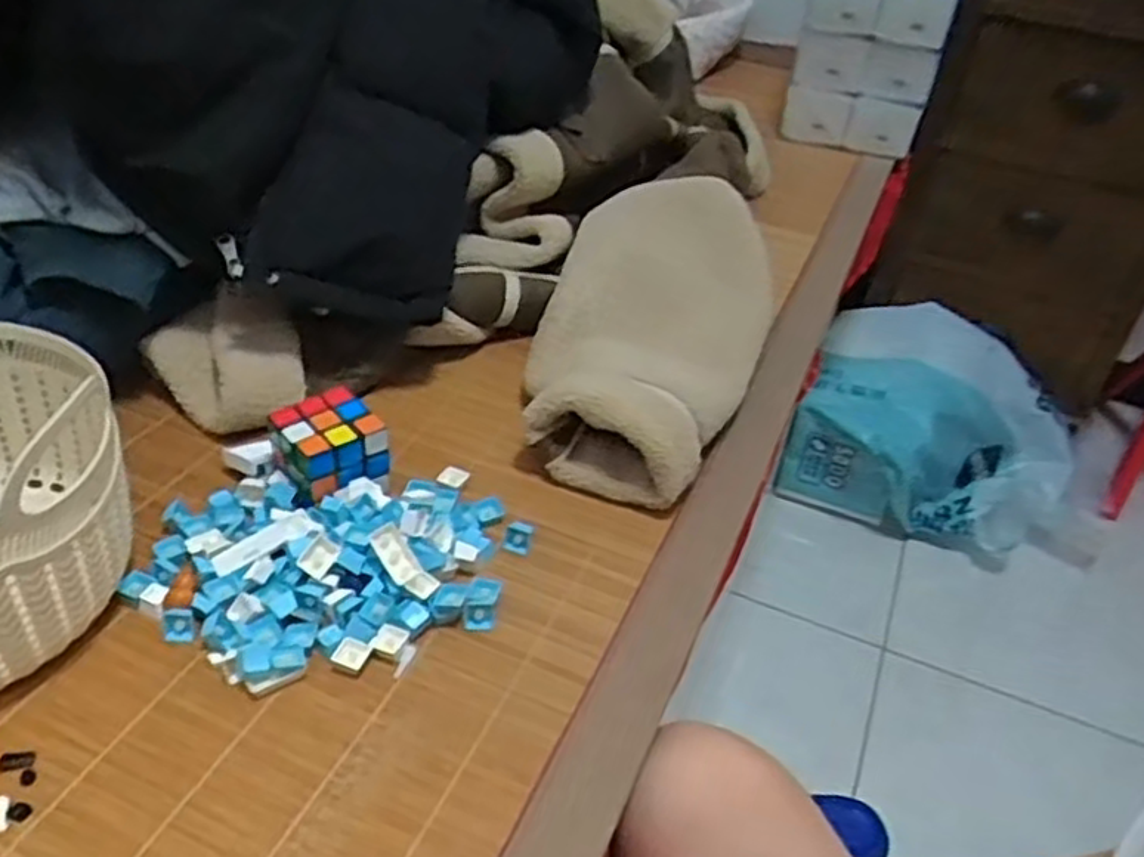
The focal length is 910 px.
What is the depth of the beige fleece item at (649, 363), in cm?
76.2
